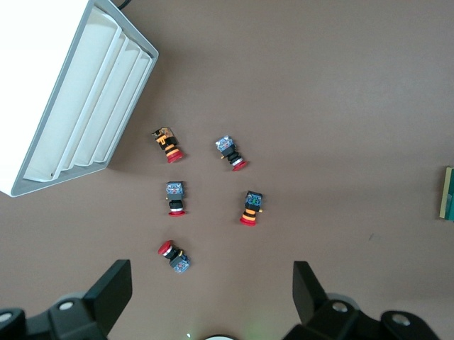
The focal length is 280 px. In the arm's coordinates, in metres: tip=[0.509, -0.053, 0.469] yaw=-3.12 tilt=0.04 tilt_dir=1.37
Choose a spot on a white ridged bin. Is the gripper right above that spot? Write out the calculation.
White ridged bin: at (85, 113)
Where the gripper would land: (226, 174)
Gap right in the image ≈ -0.211 m
Gap up in the image ≈ 0.125 m
Image right, in the arm's axes = (cos(yaw), sin(yaw)) = (cos(-3.12), sin(-3.12)) = (-1.000, -0.022)
Image up, in the arm's axes = (-sin(yaw), cos(yaw)) = (0.022, -1.000)
Move = gap right · image right + gap up · image up = -0.211 · (-1.000, -0.022) + 0.125 · (0.022, -1.000) = (0.214, -0.120) m
New position = tip + move = (0.509, -0.053) + (0.214, -0.120) = (0.723, -0.173) m
Distance to move = √(0.214² + (-0.120)²) = 0.245 m
Lined up (within 0.02 m)? 0.245 ≥ 0.02, so no
